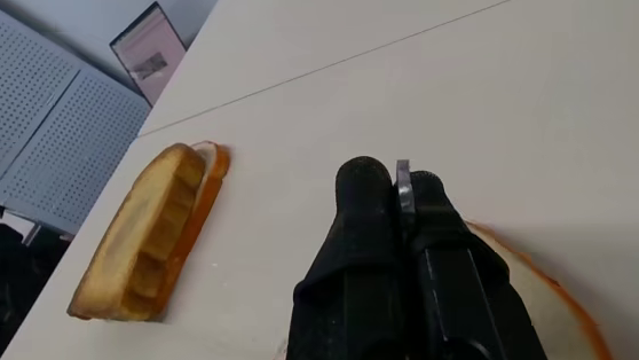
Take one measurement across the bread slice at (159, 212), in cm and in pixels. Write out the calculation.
Actual span ≈ 12.6 cm
Endpoints: (111, 318), (190, 148)
Apparent span = sqrt((190 - 111)^2 + (318 - 148)^2) = 187 px
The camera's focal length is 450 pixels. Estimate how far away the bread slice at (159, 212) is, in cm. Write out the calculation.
Depth = focal length * actual span / apparent span = 450 * 12.6 / 187 = 30.3 cm
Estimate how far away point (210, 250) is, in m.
0.296
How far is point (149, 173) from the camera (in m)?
0.368
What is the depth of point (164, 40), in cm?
95.1
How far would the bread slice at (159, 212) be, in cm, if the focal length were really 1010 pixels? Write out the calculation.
Depth = focal length * actual span / apparent span = 1010 * 12.6 / 187 = 68.1 cm
